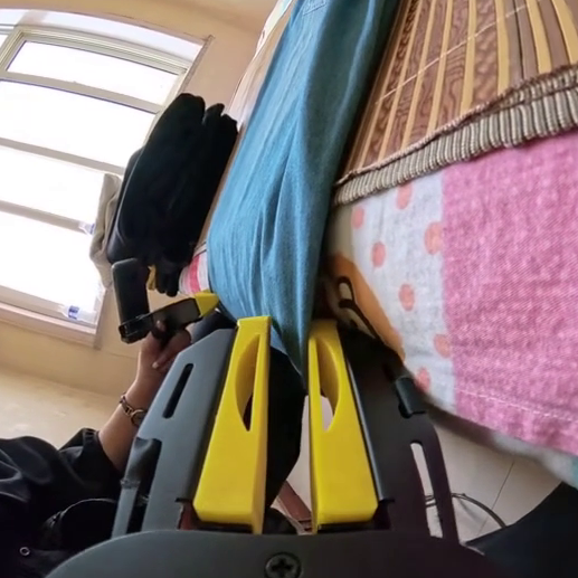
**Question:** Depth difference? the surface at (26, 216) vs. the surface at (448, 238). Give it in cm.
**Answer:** 141.5 cm.

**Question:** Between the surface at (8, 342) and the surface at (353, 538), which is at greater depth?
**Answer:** The surface at (8, 342).

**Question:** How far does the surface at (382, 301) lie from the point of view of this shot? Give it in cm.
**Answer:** 11.4 cm.

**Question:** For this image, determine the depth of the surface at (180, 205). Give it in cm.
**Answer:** 60.8 cm.

